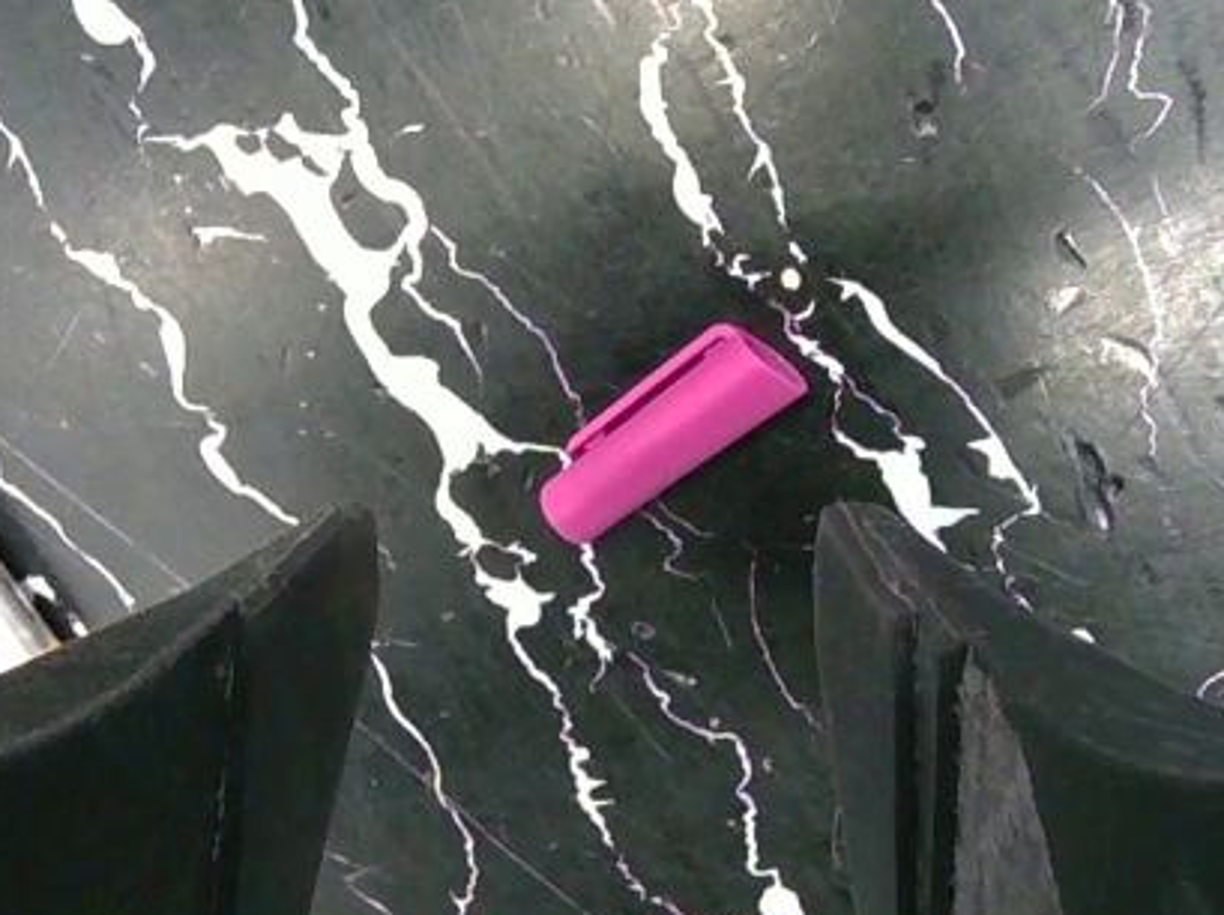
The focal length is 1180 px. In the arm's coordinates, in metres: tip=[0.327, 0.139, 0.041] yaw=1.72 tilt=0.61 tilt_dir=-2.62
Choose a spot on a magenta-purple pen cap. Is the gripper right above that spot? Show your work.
Magenta-purple pen cap: pixel (725, 384)
Spot straight below the gripper: (629, 471)
Error right in the picture ≈ 0.013 m
Error up in the picture ≈ 0.014 m
Picture right, in the arm's axes = (cos(yaw), sin(yaw)) = (cos(1.72), sin(1.72)) = (-0.149, 0.989)
Picture up, in the arm's axes = (-sin(yaw), cos(yaw)) = (-0.989, -0.149)
Move = error right × picture right + error up × picture up = 0.013 × (-0.149, 0.989) + 0.014 × (-0.989, -0.149) = (-0.016, 0.011) m
Target = tip + move = (0.327, 0.139) + (-0.016, 0.011) = (0.311, 0.150) m
Distance to move = √((-0.016)² + 0.011²) = 0.019 m
Lined up (within 0.02 m)? 0.019 < 0.02, so yes
